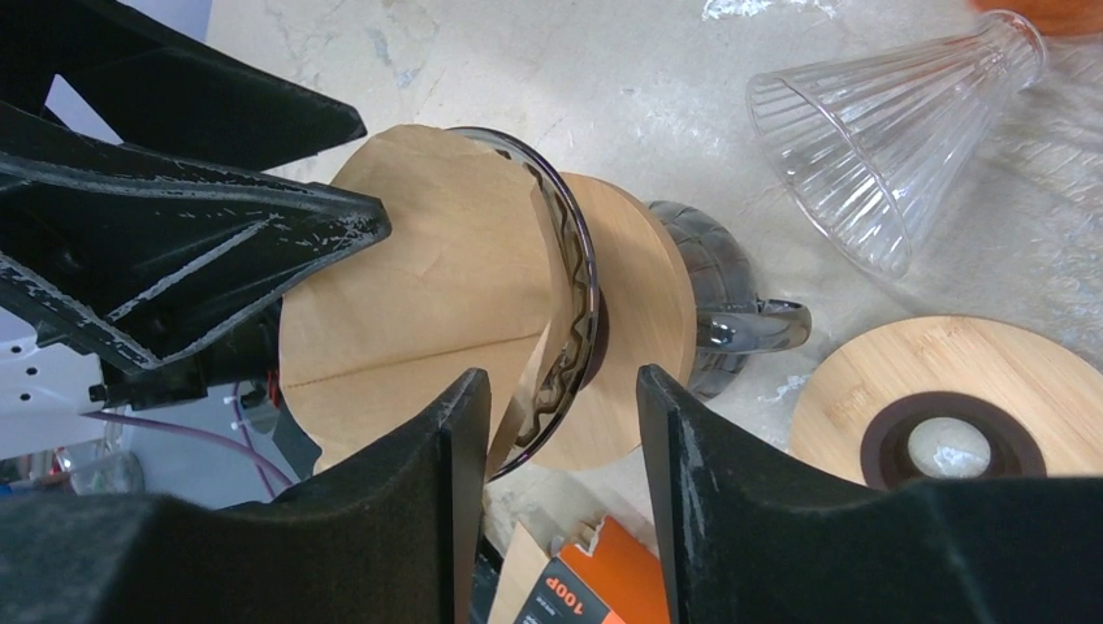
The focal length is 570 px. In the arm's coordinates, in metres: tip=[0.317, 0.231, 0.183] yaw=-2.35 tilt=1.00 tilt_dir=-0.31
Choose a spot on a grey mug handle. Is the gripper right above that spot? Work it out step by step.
Grey mug handle: at (771, 330)
Going straight down, the gripper lands at: (562, 418)
Error right in the picture ≈ 0.031 m
Error up in the picture ≈ 0.025 m
Picture right, in the arm's axes = (cos(yaw), sin(yaw)) = (cos(-2.35), sin(-2.35)) = (-0.703, -0.711)
Picture up, in the arm's axes = (-sin(yaw), cos(yaw)) = (0.711, -0.703)
Move = error right × picture right + error up × picture up = 0.031 × (-0.703, -0.711) + 0.025 × (0.711, -0.703) = (-0.004, -0.040) m
New position = tip + move = (0.317, 0.231) + (-0.004, -0.040) = (0.313, 0.191) m
Length of the move = √((-0.004)² + (-0.040)²) = 0.040 m
Lined up (within 0.02 m)? 0.040 ≥ 0.02, so no
